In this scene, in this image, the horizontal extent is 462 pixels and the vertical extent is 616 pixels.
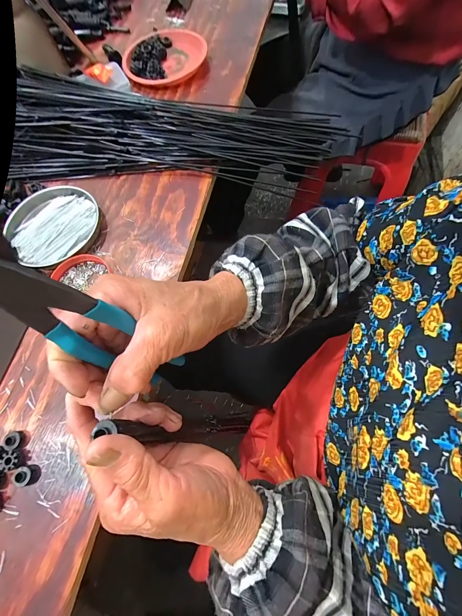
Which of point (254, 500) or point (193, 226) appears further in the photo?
point (193, 226)

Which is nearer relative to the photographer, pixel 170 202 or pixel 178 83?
pixel 170 202

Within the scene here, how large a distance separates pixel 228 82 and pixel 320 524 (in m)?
0.647

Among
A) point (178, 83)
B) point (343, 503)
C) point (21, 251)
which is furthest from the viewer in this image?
point (178, 83)

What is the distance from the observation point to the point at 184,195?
16.01 inches

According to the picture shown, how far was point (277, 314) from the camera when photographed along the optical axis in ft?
0.776

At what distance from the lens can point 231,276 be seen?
22.8 cm

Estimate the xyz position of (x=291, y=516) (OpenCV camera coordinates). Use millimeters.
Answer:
(44, 151, 200)

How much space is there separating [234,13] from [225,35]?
8.7cm

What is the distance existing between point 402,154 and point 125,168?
79.9cm

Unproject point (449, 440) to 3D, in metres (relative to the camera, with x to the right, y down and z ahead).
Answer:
(0.130, 0.079, 0.164)

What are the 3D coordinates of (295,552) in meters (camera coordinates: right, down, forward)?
(0.044, 0.165, 0.186)

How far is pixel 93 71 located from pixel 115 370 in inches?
22.40

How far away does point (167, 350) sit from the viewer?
0.167m

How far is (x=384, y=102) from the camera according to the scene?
24.96 inches

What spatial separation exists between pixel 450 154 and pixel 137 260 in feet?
5.418

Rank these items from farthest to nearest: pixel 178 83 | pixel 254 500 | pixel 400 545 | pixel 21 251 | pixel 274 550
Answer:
pixel 178 83, pixel 21 251, pixel 254 500, pixel 274 550, pixel 400 545

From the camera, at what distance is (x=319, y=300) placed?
1.022 feet

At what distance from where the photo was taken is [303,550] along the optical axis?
18.5 centimetres

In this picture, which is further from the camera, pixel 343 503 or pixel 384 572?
pixel 343 503

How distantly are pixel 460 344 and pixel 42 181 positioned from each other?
0.553 m

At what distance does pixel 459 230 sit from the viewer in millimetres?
182

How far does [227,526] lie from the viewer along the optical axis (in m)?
0.184
